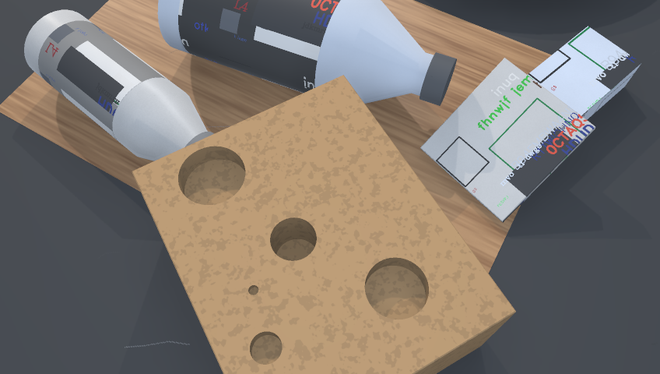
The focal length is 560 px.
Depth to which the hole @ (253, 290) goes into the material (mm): 3 millimeters
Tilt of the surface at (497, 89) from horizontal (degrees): 26°
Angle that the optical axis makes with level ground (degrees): 62°
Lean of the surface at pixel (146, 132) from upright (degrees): 45°
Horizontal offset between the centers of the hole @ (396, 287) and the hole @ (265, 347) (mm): 62 millimeters
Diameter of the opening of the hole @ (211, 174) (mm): 33 millimeters
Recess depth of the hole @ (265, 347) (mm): 7 millimeters
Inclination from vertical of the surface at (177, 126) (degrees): 68°
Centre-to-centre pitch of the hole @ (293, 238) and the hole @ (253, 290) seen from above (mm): 30 millimeters
